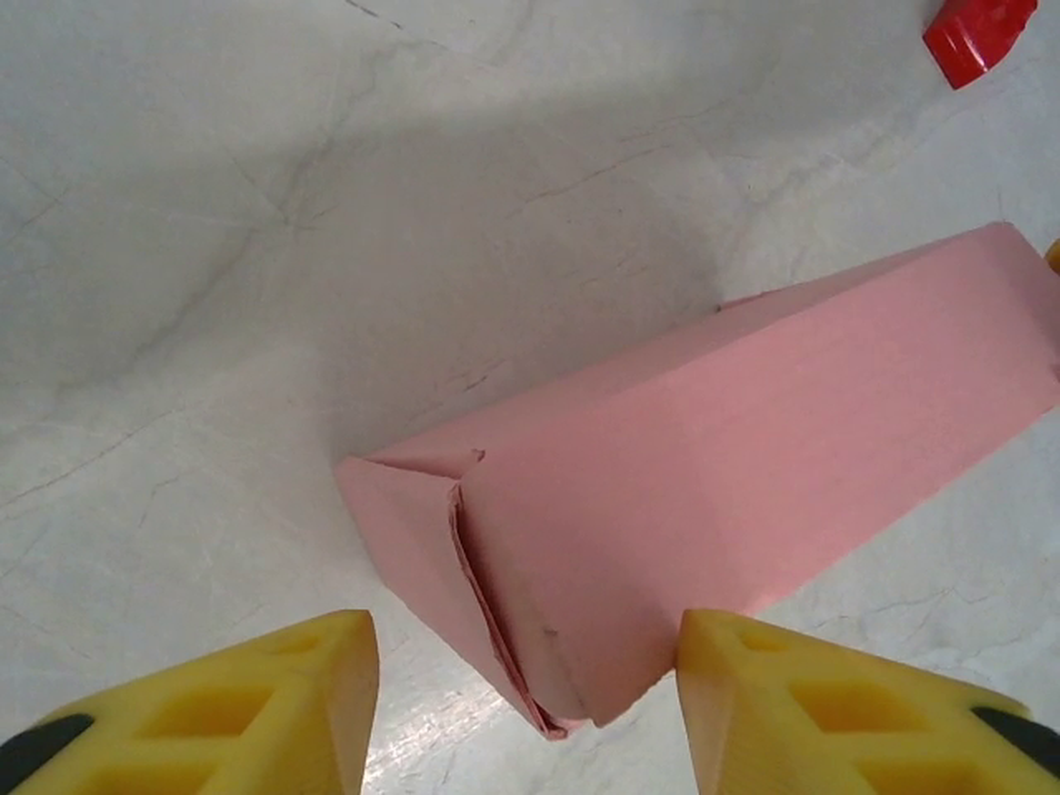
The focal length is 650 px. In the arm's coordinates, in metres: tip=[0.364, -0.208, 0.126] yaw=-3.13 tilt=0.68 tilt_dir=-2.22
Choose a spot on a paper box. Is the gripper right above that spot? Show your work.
Paper box: at (713, 464)
Going straight down, the gripper lands at: (520, 642)
Gap right in the picture ≈ 0.035 m
Gap up in the picture ≈ 0.025 m
Picture right, in the arm's axes = (cos(yaw), sin(yaw)) = (cos(-3.13), sin(-3.13)) = (-1.000, -0.012)
Picture up, in the arm's axes = (-sin(yaw), cos(yaw)) = (0.012, -1.000)
Move = gap right × picture right + gap up × picture up = 0.035 × (-1.000, -0.012) + 0.025 × (0.012, -1.000) = (-0.035, -0.025) m
New position = tip + move = (0.364, -0.208) + (-0.035, -0.025) = (0.329, -0.233) m
Distance to move = √((-0.035)² + (-0.025)²) = 0.043 m
Lined up (within 0.02 m)? 0.043 ≥ 0.02, so no
